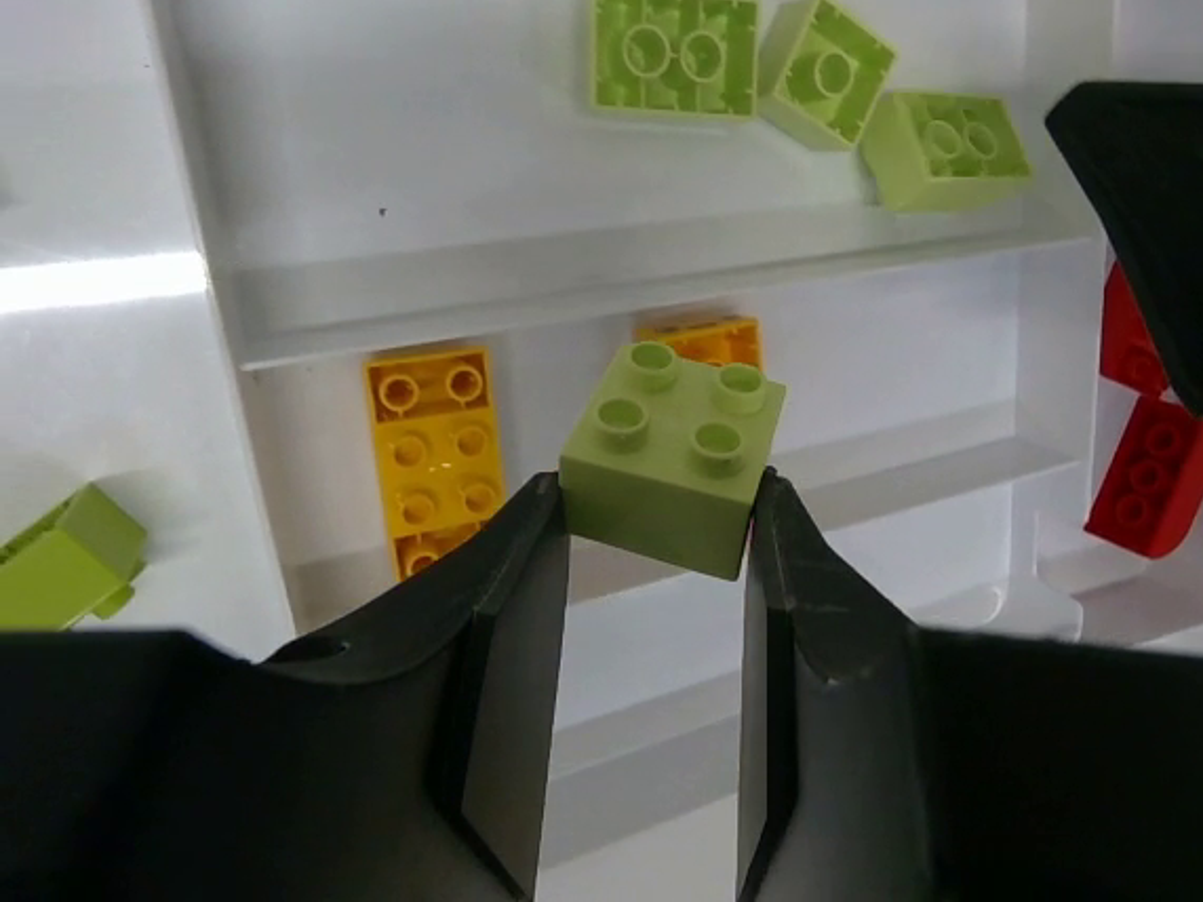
<question>Can you estimate how wide the lime brick at (671, 439) actually is?
a: 6.5 cm
b: 3.1 cm</question>
<answer>b</answer>
